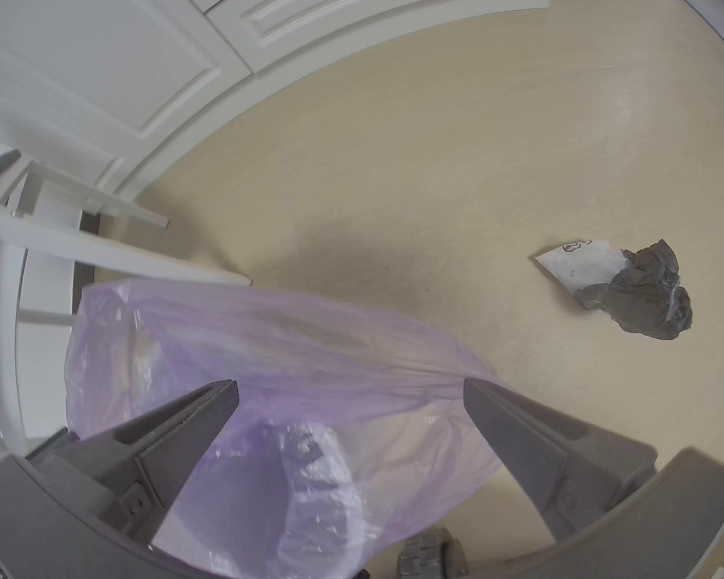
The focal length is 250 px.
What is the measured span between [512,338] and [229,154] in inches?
26.68

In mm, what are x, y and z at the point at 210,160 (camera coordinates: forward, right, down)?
(509, -386, -322)

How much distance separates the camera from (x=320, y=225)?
402mm

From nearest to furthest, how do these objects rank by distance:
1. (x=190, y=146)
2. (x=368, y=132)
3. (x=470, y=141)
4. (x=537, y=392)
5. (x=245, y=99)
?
(x=537, y=392) → (x=470, y=141) → (x=368, y=132) → (x=245, y=99) → (x=190, y=146)

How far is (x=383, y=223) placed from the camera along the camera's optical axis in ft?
1.22

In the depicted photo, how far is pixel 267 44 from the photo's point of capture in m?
0.34

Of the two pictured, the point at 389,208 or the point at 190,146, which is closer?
the point at 389,208

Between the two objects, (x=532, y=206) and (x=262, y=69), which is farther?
(x=262, y=69)

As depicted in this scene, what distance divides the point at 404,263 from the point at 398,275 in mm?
19

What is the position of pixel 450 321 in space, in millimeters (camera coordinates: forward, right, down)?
(334, 122, 46)

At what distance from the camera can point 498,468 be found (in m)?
0.28

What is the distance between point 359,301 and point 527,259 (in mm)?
250

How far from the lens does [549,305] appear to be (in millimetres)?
297

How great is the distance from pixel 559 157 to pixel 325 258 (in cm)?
41.9

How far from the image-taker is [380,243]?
37.0 centimetres

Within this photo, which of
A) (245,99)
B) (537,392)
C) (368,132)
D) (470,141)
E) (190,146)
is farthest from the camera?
(190,146)

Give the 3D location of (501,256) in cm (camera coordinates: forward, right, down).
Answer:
(32.0, 19.6, -4.3)

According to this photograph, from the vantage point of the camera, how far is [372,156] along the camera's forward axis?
386 millimetres

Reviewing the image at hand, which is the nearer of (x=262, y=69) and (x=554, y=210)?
(x=554, y=210)

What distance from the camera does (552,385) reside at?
0.937 feet

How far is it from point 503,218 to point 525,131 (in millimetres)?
168

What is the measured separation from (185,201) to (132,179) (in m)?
0.30

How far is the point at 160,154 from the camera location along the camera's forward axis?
51.3cm
